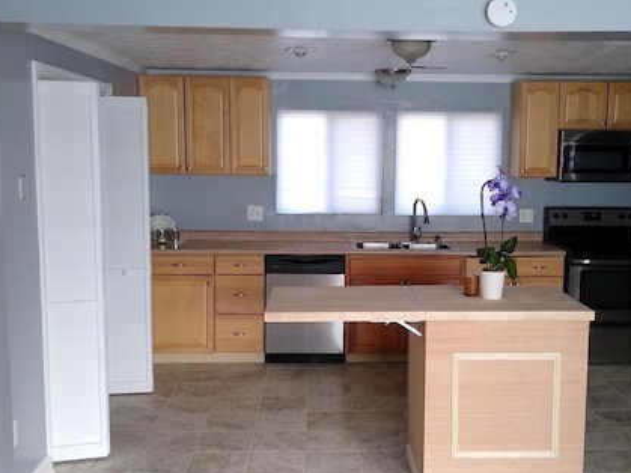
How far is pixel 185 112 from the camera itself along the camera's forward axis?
5.17 m

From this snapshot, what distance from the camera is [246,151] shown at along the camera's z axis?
5218mm

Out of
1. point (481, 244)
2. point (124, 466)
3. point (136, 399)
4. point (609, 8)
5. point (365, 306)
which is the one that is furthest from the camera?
point (481, 244)

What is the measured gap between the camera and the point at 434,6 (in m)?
2.33

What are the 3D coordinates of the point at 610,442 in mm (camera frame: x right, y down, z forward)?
(1661, 1157, 3719)

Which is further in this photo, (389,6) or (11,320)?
(11,320)

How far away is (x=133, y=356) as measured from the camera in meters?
4.52

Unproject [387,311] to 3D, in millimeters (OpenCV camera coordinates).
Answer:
(317, 325, 2935)

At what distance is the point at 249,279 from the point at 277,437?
146cm

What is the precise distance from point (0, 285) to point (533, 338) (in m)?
2.22

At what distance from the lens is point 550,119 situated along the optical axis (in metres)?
5.16

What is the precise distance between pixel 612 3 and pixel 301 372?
3.42 m

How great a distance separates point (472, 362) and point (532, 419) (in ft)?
1.28

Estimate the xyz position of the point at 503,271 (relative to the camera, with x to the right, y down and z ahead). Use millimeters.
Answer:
(890, 167, 3152)

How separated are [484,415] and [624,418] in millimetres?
1538

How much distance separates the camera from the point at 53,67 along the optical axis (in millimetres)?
3537

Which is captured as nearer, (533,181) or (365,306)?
(365,306)

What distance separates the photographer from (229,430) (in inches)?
157

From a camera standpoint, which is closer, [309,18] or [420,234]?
[309,18]

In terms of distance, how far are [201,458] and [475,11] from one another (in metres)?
2.62

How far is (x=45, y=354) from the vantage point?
3494mm

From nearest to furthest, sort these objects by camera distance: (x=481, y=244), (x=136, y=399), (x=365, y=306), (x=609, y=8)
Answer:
(x=609, y=8) < (x=365, y=306) < (x=136, y=399) < (x=481, y=244)

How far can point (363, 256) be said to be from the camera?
495 centimetres
